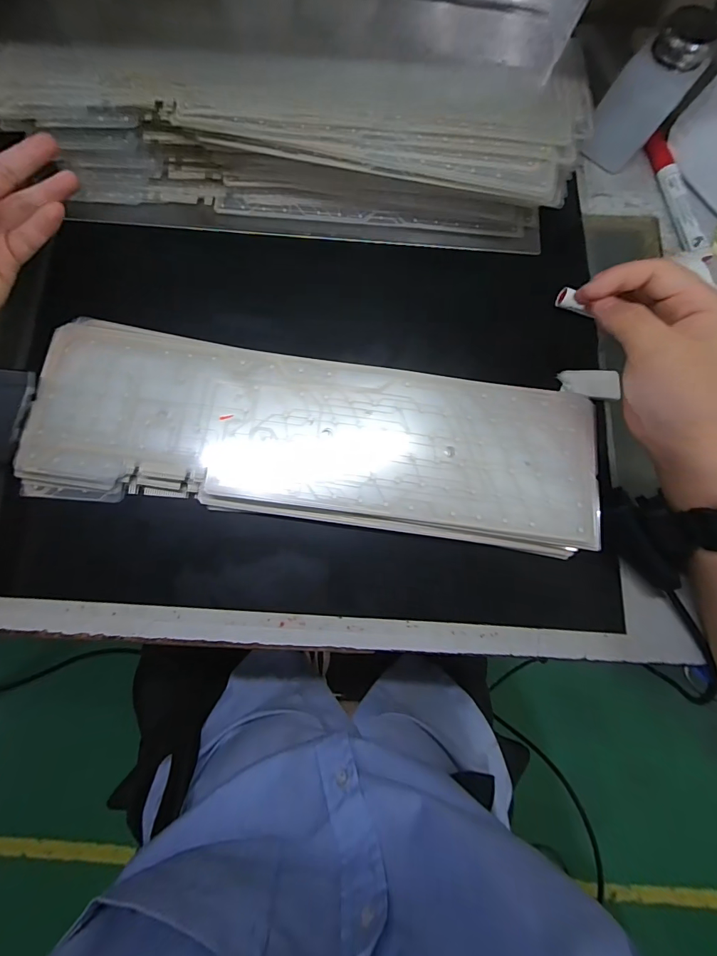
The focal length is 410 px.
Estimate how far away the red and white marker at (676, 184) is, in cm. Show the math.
Opposite edges: (651, 135), (697, 250)
Physical span parallel to the image plane ≈ 11.5 cm
Span in the image = sqrt((697 - 651)^2 + (250 - 135)^2) = 124 px
Distance from the camera = focal length * physical span / span in the image = 410 * 11.5 / 124 = 38.0 cm
